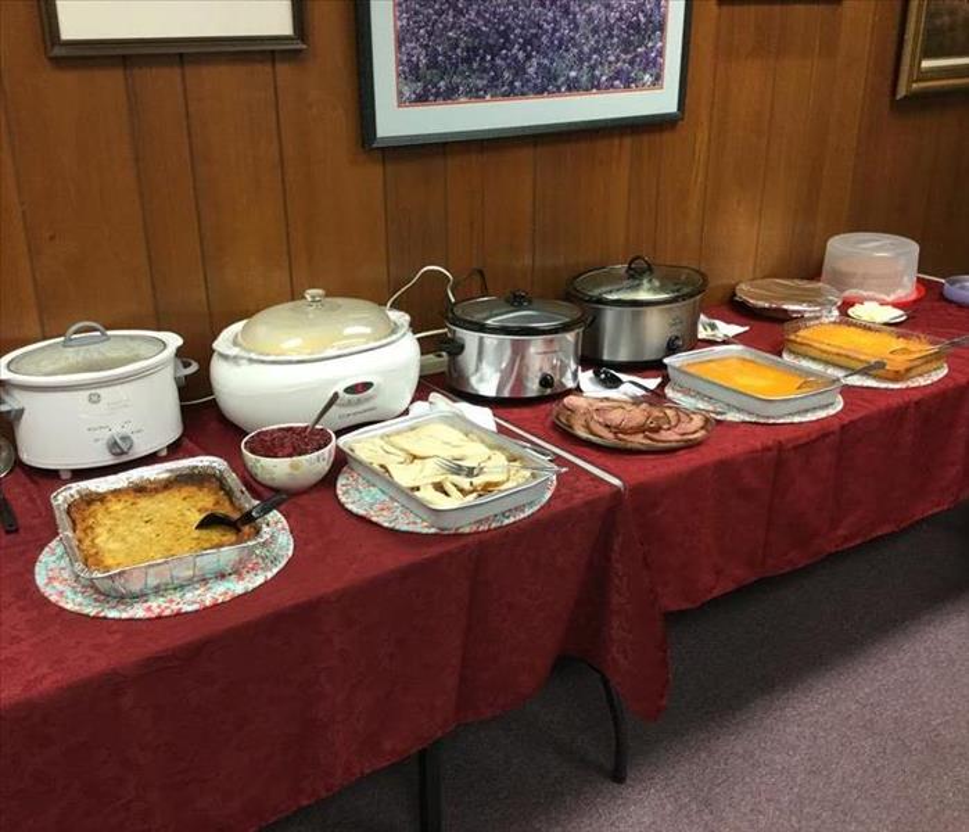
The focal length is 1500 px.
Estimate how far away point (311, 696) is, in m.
2.384
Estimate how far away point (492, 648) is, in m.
2.583
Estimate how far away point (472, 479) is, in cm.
255.7
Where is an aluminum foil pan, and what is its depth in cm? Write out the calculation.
Pixel: (169, 565)
Edge pixels: (61, 537), (266, 523)
Apparent size = sqrt((266 - 61)**2 + (537 - 523)**2) = 205 px
Physical size ~ 31.8 cm
Depth = focal length * physical size / apparent size = 1500 * 31.8 / 205 = 232.7 cm
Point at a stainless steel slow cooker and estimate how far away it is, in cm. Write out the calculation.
Pixel: (513, 345)
Edge pixels: (441, 347), (580, 344)
Apparent size = sqrt((580 - 441)**2 + (347 - 344)**2) = 139 px
Physical size ~ 27.5 cm
Depth = focal length * physical size / apparent size = 1500 * 27.5 / 139 = 296.8 cm
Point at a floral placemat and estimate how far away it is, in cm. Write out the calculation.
Pixel: (161, 601)
Edge pixels: (45, 595), (289, 559)
Apparent size = sqrt((289 - 45)**2 + (595 - 559)**2) = 247 px
Physical size ~ 38.3 cm
Depth = focal length * physical size / apparent size = 1500 * 38.3 / 247 = 232.6 cm
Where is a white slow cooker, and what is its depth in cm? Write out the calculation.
Pixel: (316, 364)
Edge pixels: (211, 375), (419, 352)
Apparent size = sqrt((419 - 211)**2 + (375 - 352)**2) = 209 px
Physical size ~ 38.6 cm
Depth = focal length * physical size / apparent size = 1500 * 38.6 / 209 = 277.0 cm
